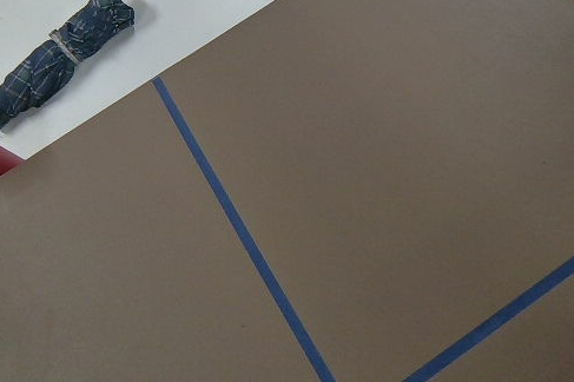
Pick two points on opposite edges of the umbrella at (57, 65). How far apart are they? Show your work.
True span ≈ 6.0 cm
Endpoints: (39, 46), (70, 79)
Apparent span = √((70 − 39)² + (79 − 46)²) = 45 px
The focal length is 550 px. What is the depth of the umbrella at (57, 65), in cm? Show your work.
Depth = focal length × true span / apparent span = 550 × 6.0 / 45 = 73.3 cm
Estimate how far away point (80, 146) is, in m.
0.59
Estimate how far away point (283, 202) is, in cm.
51.8
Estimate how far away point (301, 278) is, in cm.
48.4
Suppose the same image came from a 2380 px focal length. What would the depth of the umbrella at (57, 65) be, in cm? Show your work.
Depth = focal length × true span / apparent span = 2380 × 6.0 / 45 = 317.3 cm
